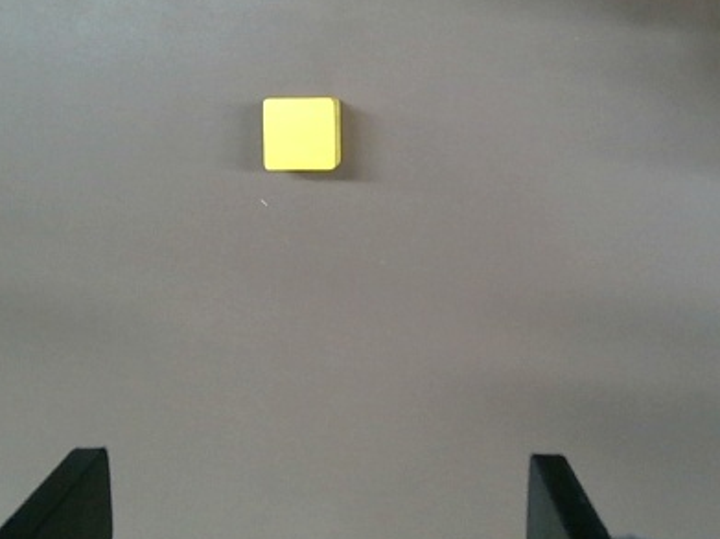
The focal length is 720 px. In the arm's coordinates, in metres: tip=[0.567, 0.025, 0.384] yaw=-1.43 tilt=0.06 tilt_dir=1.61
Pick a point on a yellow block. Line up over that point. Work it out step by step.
Yellow block: pixel (301, 126)
Where the gripper would land: (382, 234)
Offset right in the image ≈ -0.053 m
Offset up in the image ≈ 0.083 m
Image right, in the arm's axes = (cos(yaw), sin(yaw)) = (cos(-1.43), sin(-1.43)) = (0.140, -0.990)
Image up, in the arm's axes = (-sin(yaw), cos(yaw)) = (0.990, 0.140)
Move = offset right × image right + offset up × image up = -0.053 × (0.140, -0.990) + 0.083 × (0.990, 0.140) = (0.075, 0.064) m
Goal = tip + move = (0.567, 0.025) + (0.075, 0.064) = (0.642, 0.089) m
Length of the move = √(0.075² + 0.064²) = 0.099 m
Lined up before moving (within 0.02 m)? 0.099 ≥ 0.02, so no
